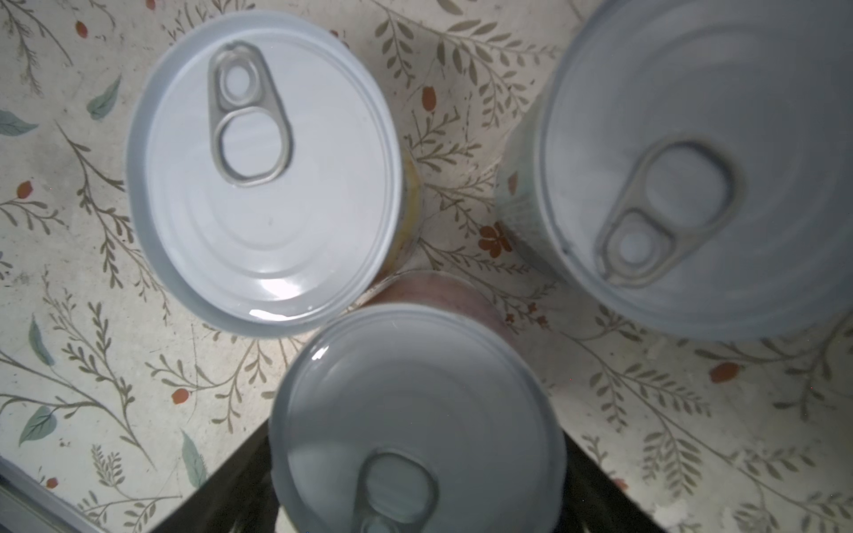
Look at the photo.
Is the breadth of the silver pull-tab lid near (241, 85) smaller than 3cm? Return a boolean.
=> True
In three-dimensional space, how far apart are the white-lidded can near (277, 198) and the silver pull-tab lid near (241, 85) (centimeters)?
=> 2.8
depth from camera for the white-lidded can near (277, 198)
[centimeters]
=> 7.6
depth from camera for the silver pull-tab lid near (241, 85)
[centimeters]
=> 7.5
